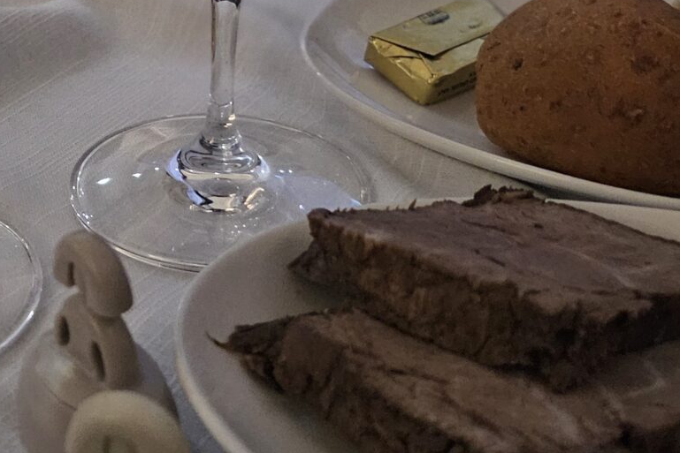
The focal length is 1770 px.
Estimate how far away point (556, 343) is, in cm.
26.9
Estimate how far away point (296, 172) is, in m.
0.38
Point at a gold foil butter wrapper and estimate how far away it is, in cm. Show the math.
Pixel: (434, 49)
Opposite edges: (384, 76), (500, 11)
Size in the image = √((500 − 384)² + (76 − 11)²) = 133 px
True size ≈ 2.9 cm
Depth = focal length × true size ÷ size in the image = 1770 × 2.9 ÷ 133 = 38.6 cm
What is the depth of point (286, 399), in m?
0.28
